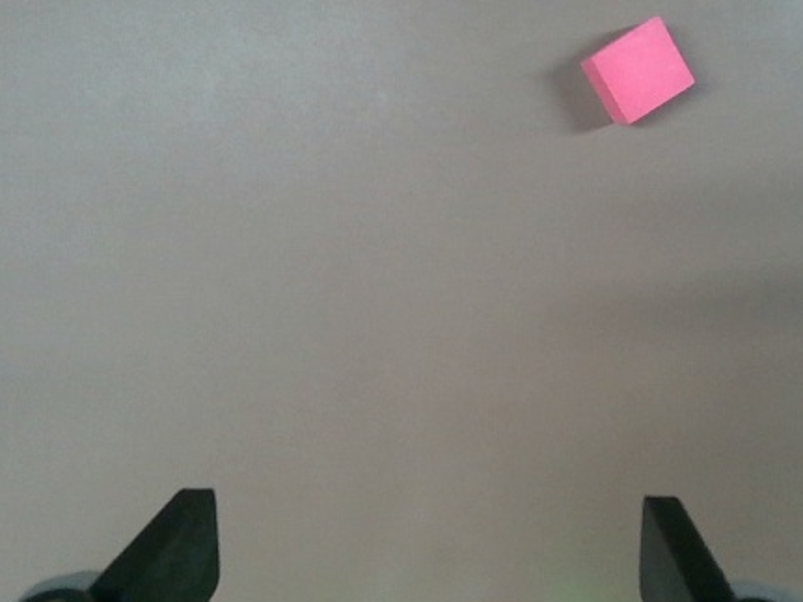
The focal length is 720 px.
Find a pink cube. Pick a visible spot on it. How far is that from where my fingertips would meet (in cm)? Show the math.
Where the fingertips would meet: pixel (430, 536), depth ~ 16.4 cm
Pink cube: pixel (638, 73), depth ~ 54.7 cm
Forward = object depth - fingertip depth = 54.7 - 16.4 = 38.3 cm
Right of the fingertips ~ 13.4 cm
Down from the fingertips ~ -20.6 cm
Straight-line distance = sqrt(forward**2 + right**2 + down**2) = sqrt(38.3**2 + 13.4**2 + (-20.6)**2) = 45.5 cm
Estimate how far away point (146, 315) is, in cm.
64.9
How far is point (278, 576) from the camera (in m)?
0.70
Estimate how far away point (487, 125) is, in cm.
61.3
